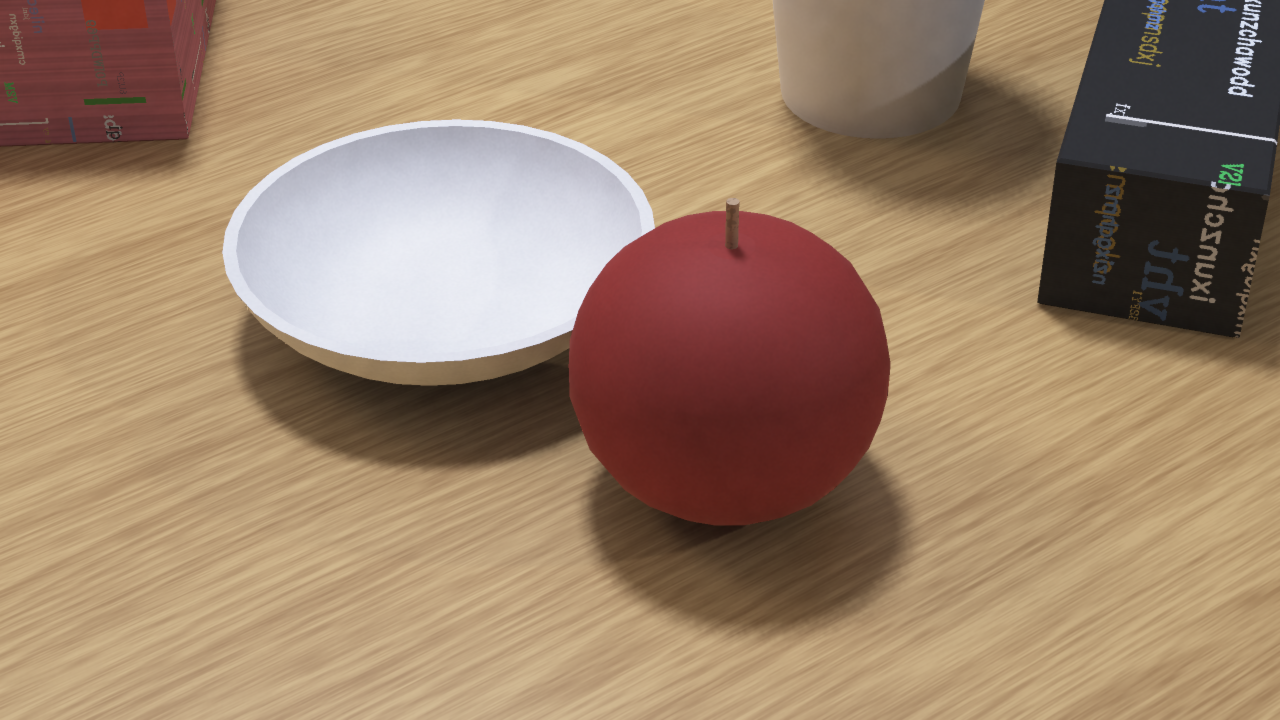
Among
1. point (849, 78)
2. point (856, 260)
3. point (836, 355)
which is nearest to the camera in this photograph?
point (836, 355)

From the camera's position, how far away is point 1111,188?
462 millimetres

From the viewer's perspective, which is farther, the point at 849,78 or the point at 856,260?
the point at 849,78

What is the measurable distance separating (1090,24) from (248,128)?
23.8cm

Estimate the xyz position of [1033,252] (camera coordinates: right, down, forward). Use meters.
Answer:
(0.095, -0.026, 0.504)

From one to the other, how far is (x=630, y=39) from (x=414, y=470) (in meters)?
0.192

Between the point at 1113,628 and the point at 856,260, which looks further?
the point at 856,260

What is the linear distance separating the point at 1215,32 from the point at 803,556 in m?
0.183

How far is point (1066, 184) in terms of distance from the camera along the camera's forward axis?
465 millimetres

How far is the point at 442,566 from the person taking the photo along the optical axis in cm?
41.7

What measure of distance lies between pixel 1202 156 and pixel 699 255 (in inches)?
5.20

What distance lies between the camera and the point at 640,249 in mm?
409

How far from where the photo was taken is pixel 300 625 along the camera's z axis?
405 mm

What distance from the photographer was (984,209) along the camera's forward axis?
1.702ft

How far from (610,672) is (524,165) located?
0.156m

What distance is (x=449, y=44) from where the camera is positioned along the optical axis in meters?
0.587

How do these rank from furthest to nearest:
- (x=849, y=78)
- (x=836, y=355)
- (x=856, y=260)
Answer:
(x=849, y=78), (x=856, y=260), (x=836, y=355)

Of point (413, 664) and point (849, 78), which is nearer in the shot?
point (413, 664)

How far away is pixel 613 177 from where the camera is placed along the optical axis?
491 millimetres

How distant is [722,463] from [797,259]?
0.138 feet

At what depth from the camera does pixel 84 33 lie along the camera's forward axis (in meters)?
0.525

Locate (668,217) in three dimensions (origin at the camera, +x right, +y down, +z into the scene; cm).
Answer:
(0.7, -3.5, 51.7)

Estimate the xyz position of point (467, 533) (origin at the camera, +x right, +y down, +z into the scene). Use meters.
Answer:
(-0.035, 0.035, 0.425)
